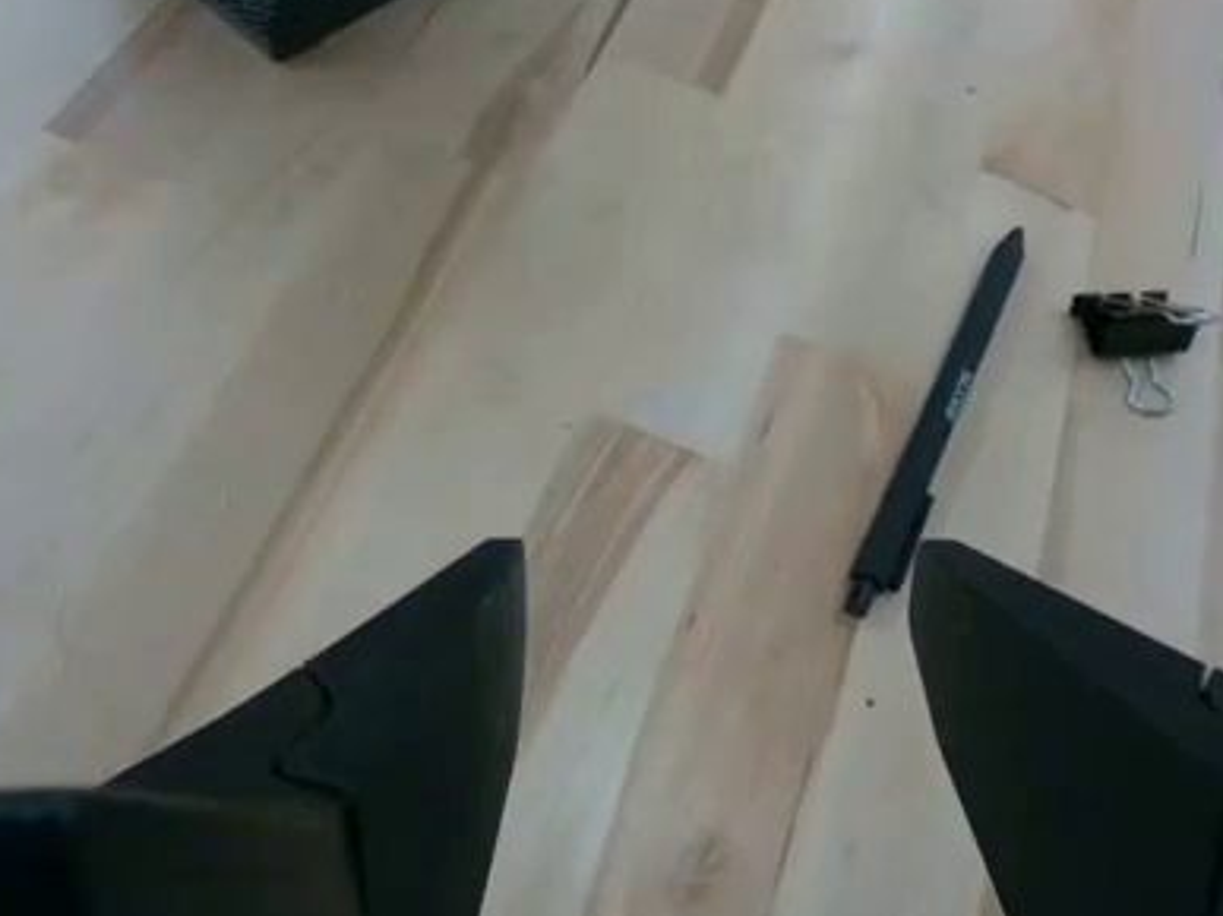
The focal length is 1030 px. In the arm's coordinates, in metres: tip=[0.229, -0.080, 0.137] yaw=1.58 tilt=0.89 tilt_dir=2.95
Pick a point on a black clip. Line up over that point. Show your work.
Black clip: at (1139, 326)
Where the gripper would land: (529, 795)
Gap right in the picture ≈ 0.179 m
Gap up in the picture ≈ 0.138 m
Picture right, in the arm's axes = (cos(yaw), sin(yaw)) = (cos(1.58), sin(1.58)) = (-0.009, 1.000)
Picture up, in the arm's axes = (-sin(yaw), cos(yaw)) = (-1.000, -0.009)
Move = gap right × picture right + gap up × picture up = 0.179 × (-0.009, 1.000) + 0.138 × (-1.000, -0.009) = (-0.140, 0.178) m
Goal = tip + move = (0.229, -0.080) + (-0.140, 0.178) = (0.089, 0.098) m
Distance to move = √((-0.140)² + 0.178²) = 0.226 m
Lined up already (within 0.02 m)? 0.226 ≥ 0.02, so no
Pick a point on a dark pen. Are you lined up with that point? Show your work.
Dark pen: at (940, 421)
Where the gripper would land: (529, 795)
Gap right in the picture ≈ 0.111 m
Gap up in the picture ≈ 0.102 m
Picture right, in the arm's axes = (cos(yaw), sin(yaw)) = (cos(1.58), sin(1.58)) = (-0.009, 1.000)
Picture up, in the arm's axes = (-sin(yaw), cos(yaw)) = (-1.000, -0.009)
Move = gap right × picture right + gap up × picture up = 0.111 × (-0.009, 1.000) + 0.102 × (-1.000, -0.009) = (-0.103, 0.110) m
Goal = tip + move = (0.229, -0.080) + (-0.103, 0.110) = (0.126, 0.030) m
Distance to move = √((-0.103)² + 0.110²) = 0.151 m
Lined up (within 0.02 m)? 0.151 ≥ 0.02, so no
